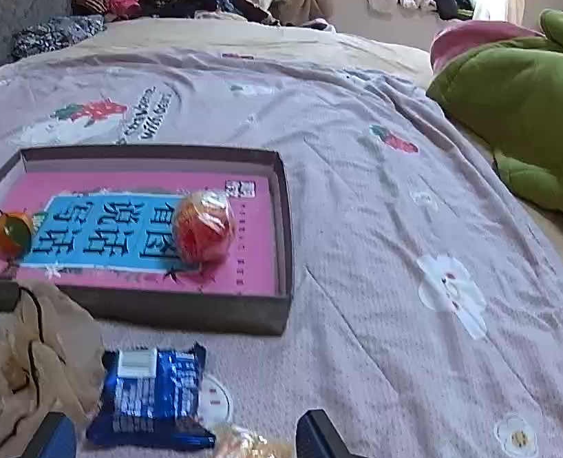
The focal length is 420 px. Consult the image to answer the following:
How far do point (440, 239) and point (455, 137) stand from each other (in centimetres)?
26.6

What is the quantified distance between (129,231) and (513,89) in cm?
63.7

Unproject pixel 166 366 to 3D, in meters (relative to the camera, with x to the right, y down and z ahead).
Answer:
(-0.063, 0.076, 0.220)

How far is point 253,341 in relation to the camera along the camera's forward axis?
0.919 ft

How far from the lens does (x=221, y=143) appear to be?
20.82 inches

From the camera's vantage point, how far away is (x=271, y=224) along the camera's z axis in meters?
0.39

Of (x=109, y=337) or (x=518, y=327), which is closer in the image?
(x=109, y=337)

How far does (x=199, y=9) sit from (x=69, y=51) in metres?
0.89

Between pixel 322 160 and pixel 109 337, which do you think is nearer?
pixel 109 337

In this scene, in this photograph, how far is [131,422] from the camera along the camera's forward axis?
18.8 centimetres

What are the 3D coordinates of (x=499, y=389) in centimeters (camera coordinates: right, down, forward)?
(16.2, 10.3, 25.9)

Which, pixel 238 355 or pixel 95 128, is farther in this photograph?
pixel 95 128

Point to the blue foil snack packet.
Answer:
(156, 396)

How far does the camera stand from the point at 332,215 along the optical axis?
1.383 feet

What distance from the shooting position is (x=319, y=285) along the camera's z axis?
33.4cm

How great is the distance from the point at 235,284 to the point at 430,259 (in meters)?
0.19

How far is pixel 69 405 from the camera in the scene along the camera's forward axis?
0.560 ft

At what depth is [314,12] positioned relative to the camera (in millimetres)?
2455
